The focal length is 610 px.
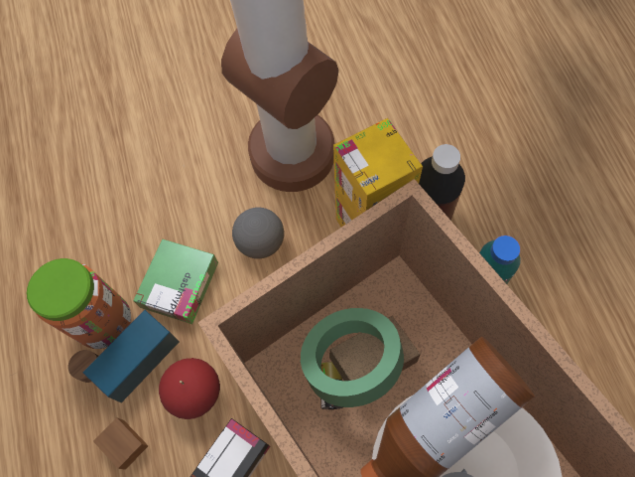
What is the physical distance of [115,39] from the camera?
94.1 cm

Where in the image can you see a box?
[371, 169]

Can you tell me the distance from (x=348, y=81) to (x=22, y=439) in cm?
62.0

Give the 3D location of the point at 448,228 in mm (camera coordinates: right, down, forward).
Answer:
(132, -10, 611)

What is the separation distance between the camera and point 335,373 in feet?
2.298

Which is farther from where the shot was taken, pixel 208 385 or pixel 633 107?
pixel 633 107

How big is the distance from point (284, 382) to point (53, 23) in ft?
2.159

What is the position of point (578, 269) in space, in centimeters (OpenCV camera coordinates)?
(33.2, 4.0, 76.5)

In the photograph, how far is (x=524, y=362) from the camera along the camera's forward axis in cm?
62.0

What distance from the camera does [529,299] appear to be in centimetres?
75.3

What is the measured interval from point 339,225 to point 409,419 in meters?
0.320

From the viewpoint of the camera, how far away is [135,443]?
0.682m

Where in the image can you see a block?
(120, 443)

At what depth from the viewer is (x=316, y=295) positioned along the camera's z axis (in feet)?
2.288

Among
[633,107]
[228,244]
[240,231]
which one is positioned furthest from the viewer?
[633,107]

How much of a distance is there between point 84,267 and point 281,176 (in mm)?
266

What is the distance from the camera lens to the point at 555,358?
1.820 ft

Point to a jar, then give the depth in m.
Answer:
(77, 303), 0.637 m

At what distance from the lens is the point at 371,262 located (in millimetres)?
730

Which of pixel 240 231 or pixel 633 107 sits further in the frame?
pixel 633 107
